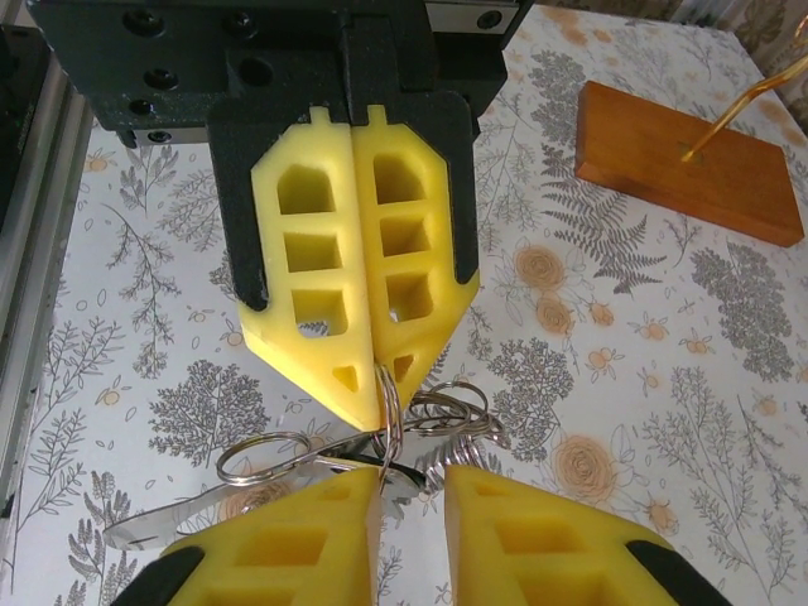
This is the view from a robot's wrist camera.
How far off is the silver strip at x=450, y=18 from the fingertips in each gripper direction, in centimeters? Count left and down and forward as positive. (-0.9, -8.4, 6.3)
